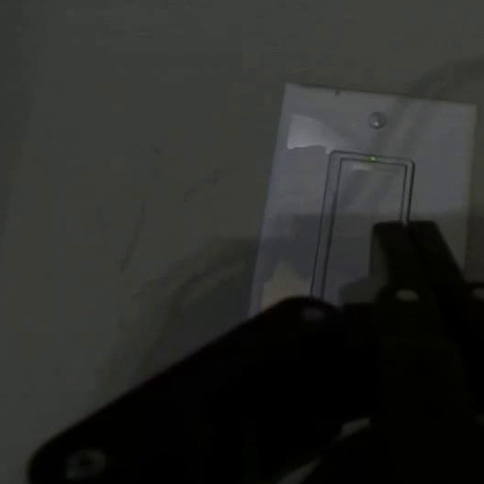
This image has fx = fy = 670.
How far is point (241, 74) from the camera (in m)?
0.287
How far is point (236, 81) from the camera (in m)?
0.286
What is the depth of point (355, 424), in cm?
12.8
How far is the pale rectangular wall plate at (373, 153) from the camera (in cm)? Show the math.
Physical span ≈ 7.9 cm
Edge pixels: (268, 198), (465, 221)
Span in the image = sqrt((465 - 268)^2 + (221 - 198)^2) = 198 px
Depth = focal length * physical span / span in the image = 670 * 7.9 / 198 = 26.7 cm
